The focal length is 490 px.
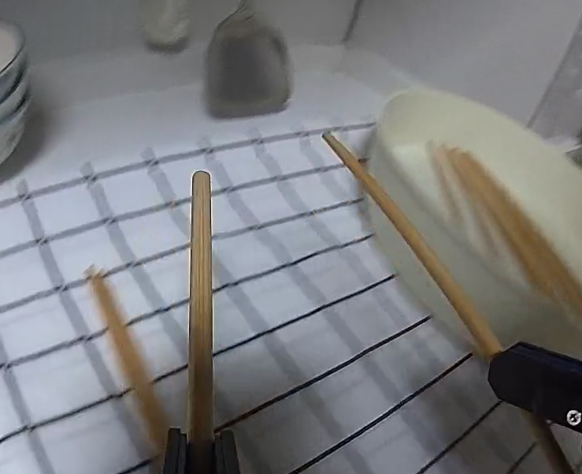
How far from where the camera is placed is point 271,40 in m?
0.427

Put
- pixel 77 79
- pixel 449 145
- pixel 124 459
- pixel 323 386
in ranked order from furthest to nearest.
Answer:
pixel 449 145 > pixel 77 79 > pixel 323 386 > pixel 124 459

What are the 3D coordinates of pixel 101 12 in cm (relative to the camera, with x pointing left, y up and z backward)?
(15.7, 20.9, -37.8)

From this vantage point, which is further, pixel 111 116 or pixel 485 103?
pixel 485 103

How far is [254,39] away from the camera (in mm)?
413

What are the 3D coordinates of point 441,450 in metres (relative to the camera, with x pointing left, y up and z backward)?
(-0.092, -0.118, -0.253)

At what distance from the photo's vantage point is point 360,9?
0.593 m

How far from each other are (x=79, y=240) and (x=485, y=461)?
0.946 feet

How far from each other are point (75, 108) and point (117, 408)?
0.304 metres

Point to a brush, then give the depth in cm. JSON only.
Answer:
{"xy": [168, 16], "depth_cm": 41.0}

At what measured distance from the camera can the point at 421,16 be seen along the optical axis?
20.95 inches

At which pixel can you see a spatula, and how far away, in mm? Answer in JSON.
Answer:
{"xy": [246, 64], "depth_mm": 416}

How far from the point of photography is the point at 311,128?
1.427ft

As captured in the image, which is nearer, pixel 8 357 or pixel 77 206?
pixel 8 357

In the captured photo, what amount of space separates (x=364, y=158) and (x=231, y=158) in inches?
5.44

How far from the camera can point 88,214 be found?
299 millimetres

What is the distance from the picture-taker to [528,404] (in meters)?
0.144

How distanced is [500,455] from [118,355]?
0.239 meters

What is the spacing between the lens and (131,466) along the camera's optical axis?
0.641 feet
